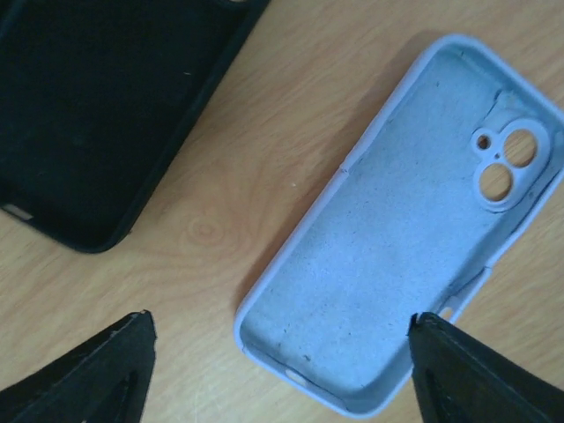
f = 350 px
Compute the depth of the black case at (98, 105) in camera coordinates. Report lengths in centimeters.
12.7
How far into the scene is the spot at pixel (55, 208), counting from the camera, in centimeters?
12.9
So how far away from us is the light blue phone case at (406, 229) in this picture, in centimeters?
14.7
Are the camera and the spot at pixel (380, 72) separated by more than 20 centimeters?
no
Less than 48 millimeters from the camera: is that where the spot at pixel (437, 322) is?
no
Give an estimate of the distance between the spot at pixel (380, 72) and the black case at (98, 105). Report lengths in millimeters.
109
